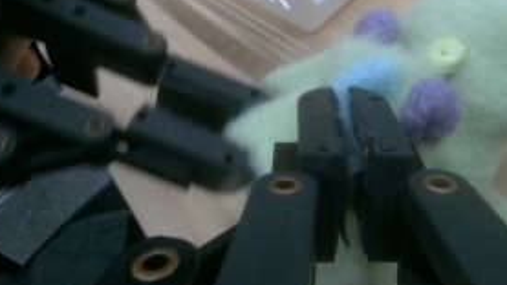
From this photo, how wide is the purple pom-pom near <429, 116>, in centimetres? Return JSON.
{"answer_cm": 1.2}
